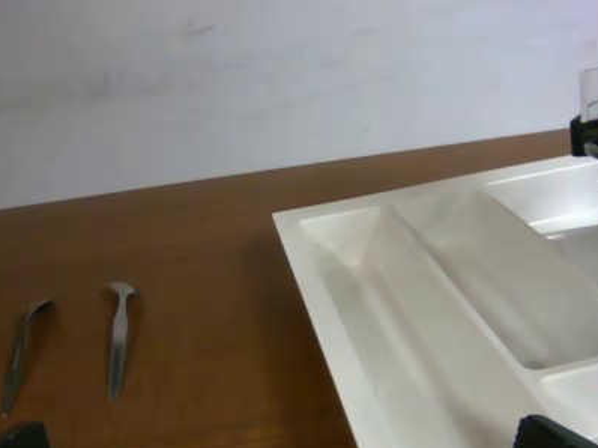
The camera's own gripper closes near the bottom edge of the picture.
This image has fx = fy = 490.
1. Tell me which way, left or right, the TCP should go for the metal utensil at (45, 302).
Left.
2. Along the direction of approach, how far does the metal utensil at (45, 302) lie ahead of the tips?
Approximately 29.8 centimeters.
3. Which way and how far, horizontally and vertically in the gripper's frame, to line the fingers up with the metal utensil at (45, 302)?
Left: 21.0 centimeters; down: 13.9 centimeters.
